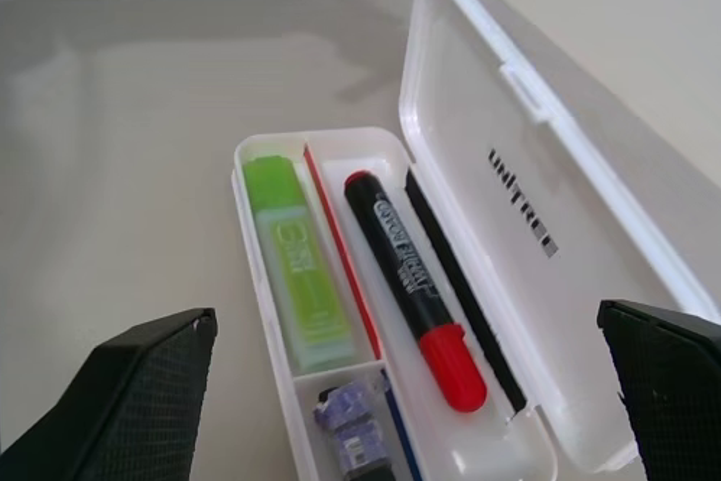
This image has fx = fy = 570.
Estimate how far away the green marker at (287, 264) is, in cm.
25.4
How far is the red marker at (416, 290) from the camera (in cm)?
24.8
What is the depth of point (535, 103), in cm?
18.3
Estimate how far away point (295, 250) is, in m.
0.253
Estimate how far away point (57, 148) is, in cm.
29.0
